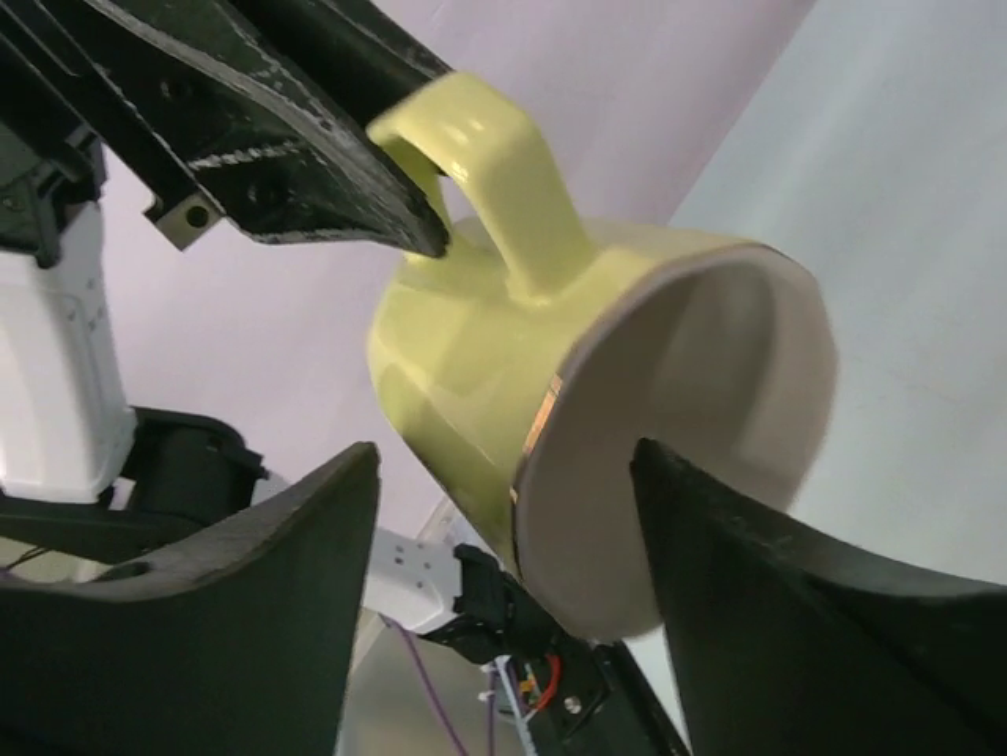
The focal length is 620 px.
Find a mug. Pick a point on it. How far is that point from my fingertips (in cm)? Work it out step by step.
Where the fingertips would meet: pixel (505, 452), depth ≈ 14.9 cm
Mug: pixel (560, 339), depth ≈ 10.6 cm
Ahead = object depth - fingertip depth = 10.6 - 14.9 = -4.3 cm
Right of the fingertips ≈ 1.0 cm
Down from the fingertips ≈ -2.4 cm
Straight-line distance = sqrt(ahead^2 + right^2 + down^2) = sqrt((-4.3)^2 + 1.0^2 + (-2.4)^2) = 5.0 cm
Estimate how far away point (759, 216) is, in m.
0.611
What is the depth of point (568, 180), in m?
0.738
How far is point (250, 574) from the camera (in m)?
0.076
